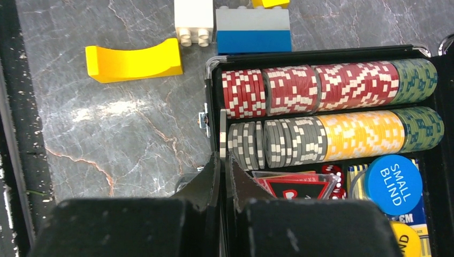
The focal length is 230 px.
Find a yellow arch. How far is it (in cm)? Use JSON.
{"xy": [114, 65], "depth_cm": 19.8}
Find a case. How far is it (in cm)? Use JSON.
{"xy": [434, 158], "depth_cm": 20.0}
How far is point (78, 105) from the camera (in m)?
0.208
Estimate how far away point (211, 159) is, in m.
0.125
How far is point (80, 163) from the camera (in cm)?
20.5
